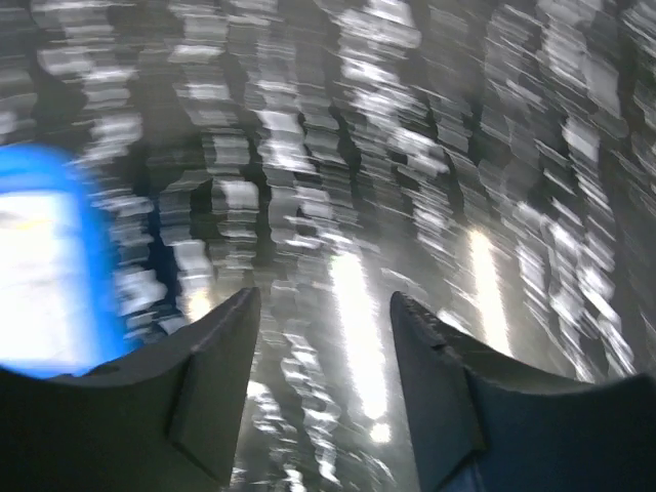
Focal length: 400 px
1. How far off is the spot at (478,460) from whoever took this picture, in cm?
roughly 6.8 centimetres
2. The spot at (172,410) or the spot at (423,349): which one is farther away from the camera?
the spot at (423,349)
3. What depth would a depth sensor at the camera report for the spot at (418,95), in cm?
roughly 40.8 centimetres
4. Please give distance of the spot at (190,165) from the spot at (172,410). Use cm.
roughly 33.8 centimetres
5. How much distance separates the camera from the spot at (304,241), in cm?
roughly 39.2 centimetres
6. Compare the depth of the spot at (190,165) and the spot at (618,240); which is closer to the camera?
the spot at (190,165)
